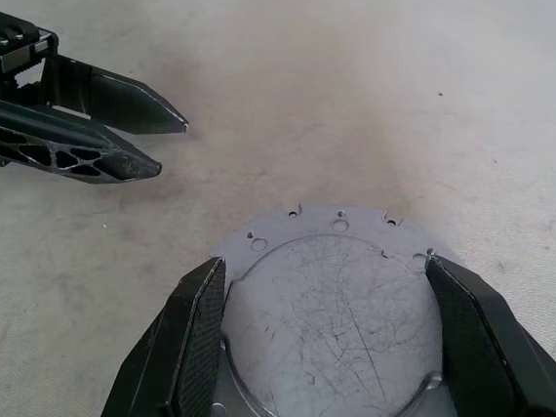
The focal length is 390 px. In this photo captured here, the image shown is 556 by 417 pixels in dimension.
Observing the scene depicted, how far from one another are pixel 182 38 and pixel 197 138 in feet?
0.352

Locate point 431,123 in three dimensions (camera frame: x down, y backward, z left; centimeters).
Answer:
(-4.3, -19.0, -7.7)

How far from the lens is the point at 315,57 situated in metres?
0.236

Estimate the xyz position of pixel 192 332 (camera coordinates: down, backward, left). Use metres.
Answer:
(0.024, -0.073, 0.016)

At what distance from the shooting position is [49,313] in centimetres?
14.4

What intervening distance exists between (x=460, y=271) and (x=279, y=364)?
0.164 feet

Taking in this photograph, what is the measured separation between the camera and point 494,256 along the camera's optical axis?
0.139 m

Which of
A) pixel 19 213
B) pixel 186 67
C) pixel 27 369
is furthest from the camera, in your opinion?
pixel 186 67

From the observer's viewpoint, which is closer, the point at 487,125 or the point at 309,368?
the point at 309,368

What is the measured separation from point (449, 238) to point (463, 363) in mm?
75

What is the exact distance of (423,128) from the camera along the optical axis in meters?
0.189

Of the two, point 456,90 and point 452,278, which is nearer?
point 452,278

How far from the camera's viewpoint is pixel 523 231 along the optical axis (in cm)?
14.5

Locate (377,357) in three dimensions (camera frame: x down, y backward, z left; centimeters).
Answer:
(3.6, -9.1, -2.4)

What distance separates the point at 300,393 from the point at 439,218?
0.318ft

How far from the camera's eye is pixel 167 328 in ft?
0.240

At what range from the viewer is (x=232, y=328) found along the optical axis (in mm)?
98

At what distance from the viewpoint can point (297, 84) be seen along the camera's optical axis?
221 mm

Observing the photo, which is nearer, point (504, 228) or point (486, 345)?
point (486, 345)

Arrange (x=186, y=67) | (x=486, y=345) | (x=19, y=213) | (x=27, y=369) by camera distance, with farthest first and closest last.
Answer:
(x=186, y=67), (x=19, y=213), (x=27, y=369), (x=486, y=345)

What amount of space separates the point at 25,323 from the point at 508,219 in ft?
0.625

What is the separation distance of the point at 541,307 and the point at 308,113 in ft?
0.446

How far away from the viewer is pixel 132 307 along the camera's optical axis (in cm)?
14.3
